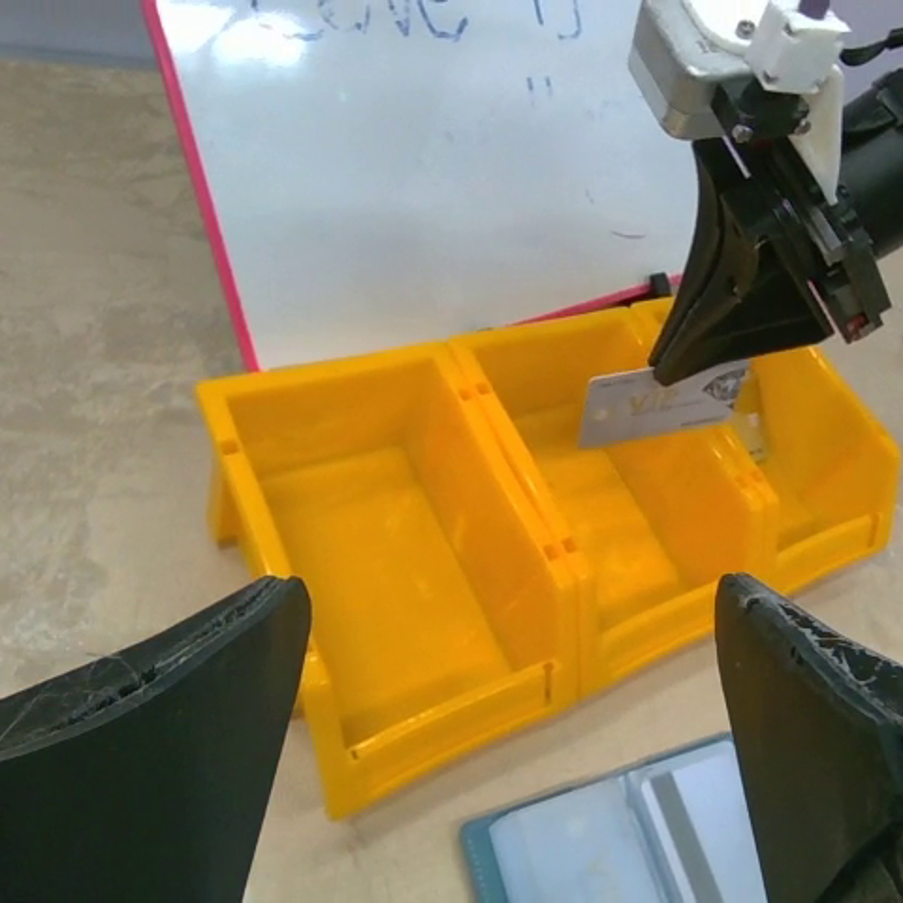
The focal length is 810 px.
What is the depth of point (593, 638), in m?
0.36
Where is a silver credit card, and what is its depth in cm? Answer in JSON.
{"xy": [634, 409], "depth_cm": 39.5}
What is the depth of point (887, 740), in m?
0.08
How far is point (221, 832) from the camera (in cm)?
10.8
